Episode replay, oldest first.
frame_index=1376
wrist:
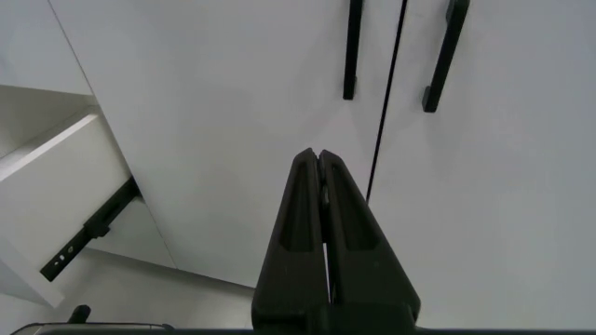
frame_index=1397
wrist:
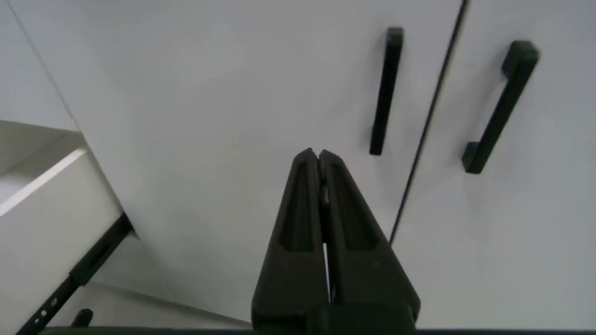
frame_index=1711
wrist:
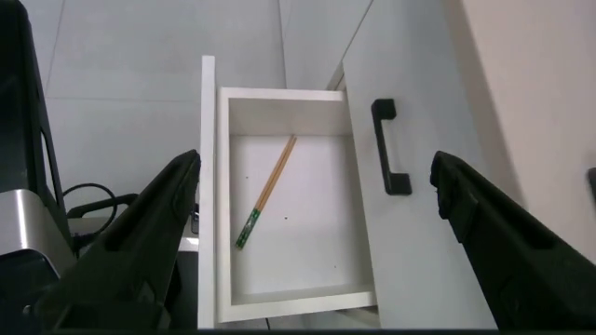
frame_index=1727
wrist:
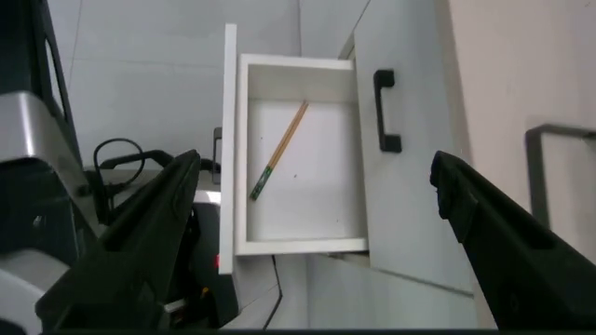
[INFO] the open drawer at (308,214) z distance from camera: 60.6 cm.
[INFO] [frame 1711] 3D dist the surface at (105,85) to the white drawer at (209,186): 88.9 cm.
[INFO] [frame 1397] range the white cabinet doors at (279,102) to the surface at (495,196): 24.0 cm.
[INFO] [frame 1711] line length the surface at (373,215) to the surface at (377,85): 15.7 cm.
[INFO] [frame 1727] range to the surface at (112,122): 101.5 cm.
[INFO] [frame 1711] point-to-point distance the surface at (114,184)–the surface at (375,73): 87.0 cm.
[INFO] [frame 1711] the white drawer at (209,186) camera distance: 37.4 cm.
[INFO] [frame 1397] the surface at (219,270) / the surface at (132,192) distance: 19.9 cm.
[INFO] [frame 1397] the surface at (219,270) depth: 52.6 cm.
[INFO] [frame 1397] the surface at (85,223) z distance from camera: 42.9 cm.
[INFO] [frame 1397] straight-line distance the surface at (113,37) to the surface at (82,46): 4.2 cm.
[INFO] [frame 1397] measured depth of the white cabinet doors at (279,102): 28.6 cm.
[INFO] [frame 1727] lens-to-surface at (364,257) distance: 47.9 cm.
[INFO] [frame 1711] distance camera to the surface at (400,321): 31.5 cm.
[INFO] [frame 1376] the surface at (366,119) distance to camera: 35.9 cm.
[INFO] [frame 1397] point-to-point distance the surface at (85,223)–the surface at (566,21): 56.6 cm.
